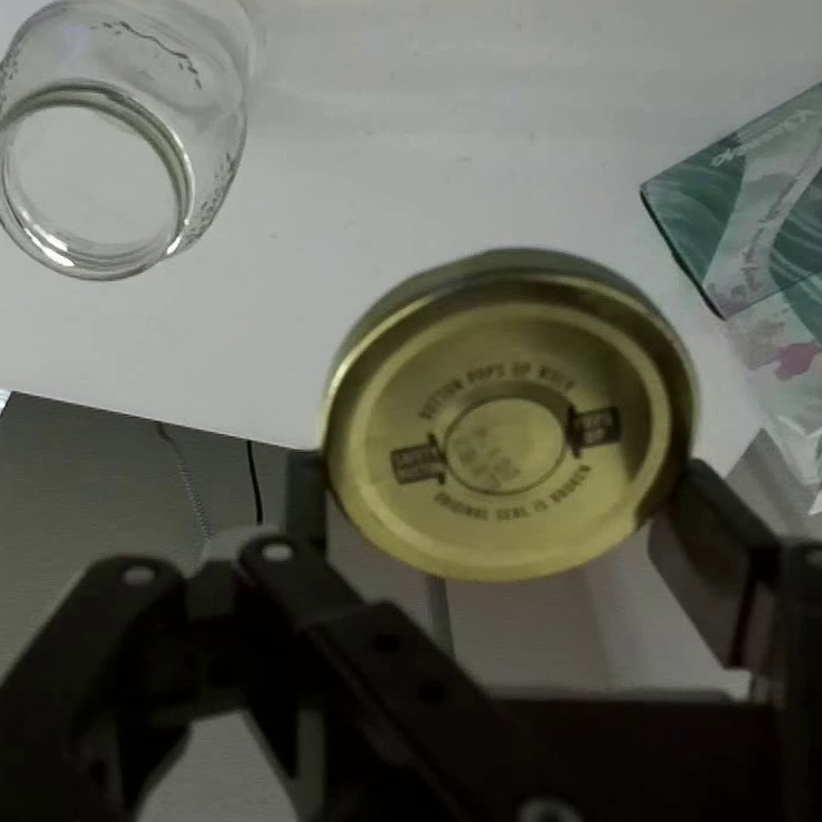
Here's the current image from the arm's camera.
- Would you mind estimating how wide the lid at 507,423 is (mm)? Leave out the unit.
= 63
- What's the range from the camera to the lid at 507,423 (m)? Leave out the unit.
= 0.150
